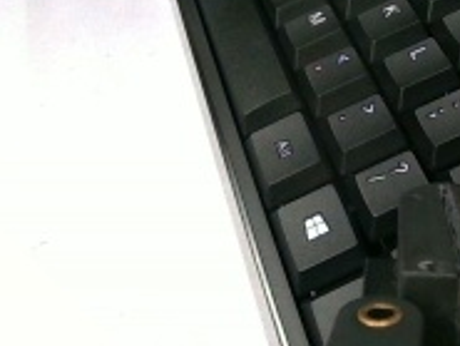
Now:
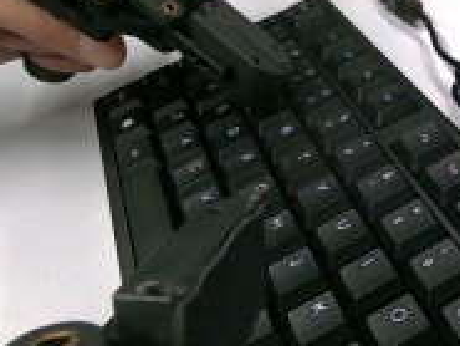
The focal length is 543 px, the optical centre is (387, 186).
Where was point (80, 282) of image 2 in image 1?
[129, 14]
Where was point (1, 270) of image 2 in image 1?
[45, 2]
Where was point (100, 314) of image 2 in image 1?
[152, 39]
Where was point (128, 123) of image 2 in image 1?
out of view
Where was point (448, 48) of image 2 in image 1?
out of view
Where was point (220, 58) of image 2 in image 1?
out of view
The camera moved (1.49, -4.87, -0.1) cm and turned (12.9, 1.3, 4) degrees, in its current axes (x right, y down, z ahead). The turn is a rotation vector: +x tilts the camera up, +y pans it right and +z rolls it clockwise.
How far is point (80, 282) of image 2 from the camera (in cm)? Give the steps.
Same point in image 1: (129, 14)
Lens distortion: small
With the camera's turn undone = (129, 14) rotated by (-12.9, -1.3, -4) degrees = (118, 158)
Disparity in y = 158 - 282 = -124 px
Pixels from centre = 158 - 186 = -28 px
Depth = (focal length * move down - pixels from centre * move ahead) / disparity = (543 * (-4.87) - (-28) * (-0.1)) / (-124) = (-2644.41 - 2.8) / (-124) = -2647.21 / (-124) = 21.3 cm
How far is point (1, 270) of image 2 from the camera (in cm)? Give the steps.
Same point in image 1: (45, 2)
Lens distortion: small
With the camera's turn undone = (45, 2) rotated by (-12.9, -1.3, -4) degrees = (36, 152)
Disparity in y = 152 - 270 = -118 px
Pixels from centre = 152 - 186 = -34 px
Depth = (focal length * move down - pixels from centre * move ahead) / disparity = (543 * (-4.87) - (-34) * (-0.1)) / (-118) = (-2644.41 - 3.4) / (-118) = -2647.81 / (-118) = 22.4 cm
